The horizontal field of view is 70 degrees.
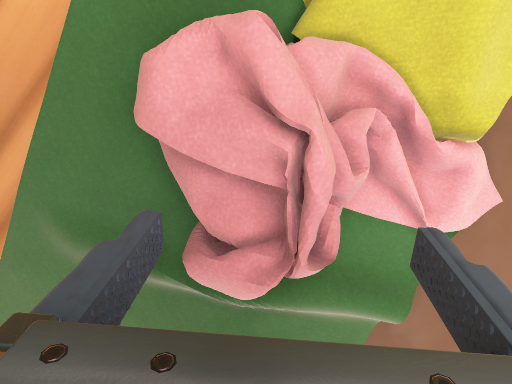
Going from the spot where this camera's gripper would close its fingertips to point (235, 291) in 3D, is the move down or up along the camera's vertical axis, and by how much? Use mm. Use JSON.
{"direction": "down", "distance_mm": 35}

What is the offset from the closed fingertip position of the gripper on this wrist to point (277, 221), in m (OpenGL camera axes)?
(-0.002, 0.005, -0.039)

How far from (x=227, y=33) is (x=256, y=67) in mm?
22

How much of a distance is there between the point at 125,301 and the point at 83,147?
16.9 centimetres

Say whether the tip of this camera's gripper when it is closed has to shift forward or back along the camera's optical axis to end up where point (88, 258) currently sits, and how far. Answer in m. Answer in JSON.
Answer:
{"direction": "back", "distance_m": 0.040}

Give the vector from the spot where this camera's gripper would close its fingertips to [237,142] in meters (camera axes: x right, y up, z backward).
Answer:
(-0.022, 0.044, -0.010)

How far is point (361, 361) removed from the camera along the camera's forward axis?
0.07 meters

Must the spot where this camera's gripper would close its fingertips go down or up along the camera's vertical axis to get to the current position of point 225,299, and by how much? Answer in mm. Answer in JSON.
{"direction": "down", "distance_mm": 61}

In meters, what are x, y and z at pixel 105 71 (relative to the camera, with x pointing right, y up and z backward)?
(-0.099, 0.080, -0.240)

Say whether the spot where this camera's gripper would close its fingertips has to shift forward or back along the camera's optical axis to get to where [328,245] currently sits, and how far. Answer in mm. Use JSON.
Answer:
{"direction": "forward", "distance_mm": 38}

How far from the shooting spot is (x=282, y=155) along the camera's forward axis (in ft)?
0.55

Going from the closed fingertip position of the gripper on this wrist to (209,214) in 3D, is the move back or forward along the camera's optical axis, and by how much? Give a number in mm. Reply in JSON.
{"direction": "forward", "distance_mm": 49}

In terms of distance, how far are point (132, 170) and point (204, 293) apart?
0.348 ft

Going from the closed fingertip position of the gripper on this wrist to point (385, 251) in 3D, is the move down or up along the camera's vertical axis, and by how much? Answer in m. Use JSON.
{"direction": "down", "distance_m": 0.023}

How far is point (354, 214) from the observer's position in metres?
0.26

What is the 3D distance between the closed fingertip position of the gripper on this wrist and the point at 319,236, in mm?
47

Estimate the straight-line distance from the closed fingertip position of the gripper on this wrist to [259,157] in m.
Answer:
0.04

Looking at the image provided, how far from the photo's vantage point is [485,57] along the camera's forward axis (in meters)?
0.21

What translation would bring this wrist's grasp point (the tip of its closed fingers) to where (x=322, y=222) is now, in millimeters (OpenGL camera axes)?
(24, 4, -41)

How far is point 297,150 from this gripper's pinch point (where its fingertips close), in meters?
0.04
